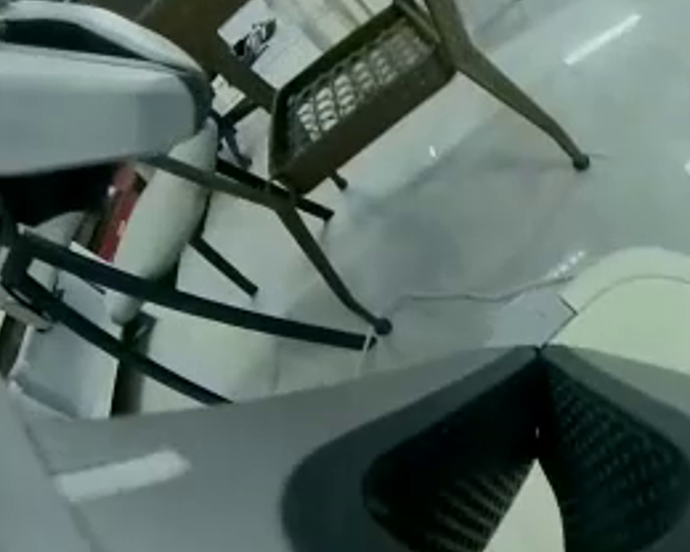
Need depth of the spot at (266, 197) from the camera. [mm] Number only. 705
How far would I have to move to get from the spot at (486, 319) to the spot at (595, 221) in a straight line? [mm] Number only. 268
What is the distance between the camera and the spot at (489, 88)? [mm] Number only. 548
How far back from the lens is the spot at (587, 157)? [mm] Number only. 635
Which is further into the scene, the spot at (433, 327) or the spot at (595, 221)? spot at (433, 327)
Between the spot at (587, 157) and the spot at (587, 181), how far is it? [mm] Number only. 49
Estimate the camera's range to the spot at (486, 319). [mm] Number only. 715
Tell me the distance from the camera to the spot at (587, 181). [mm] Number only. 638
